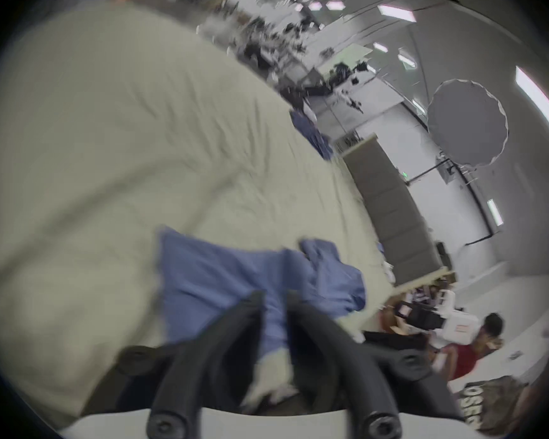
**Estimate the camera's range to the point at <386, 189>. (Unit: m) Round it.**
1.12

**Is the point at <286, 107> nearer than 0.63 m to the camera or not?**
No.

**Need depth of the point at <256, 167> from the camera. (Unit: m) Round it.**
0.37

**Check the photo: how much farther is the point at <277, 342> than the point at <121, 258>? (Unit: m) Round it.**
0.08

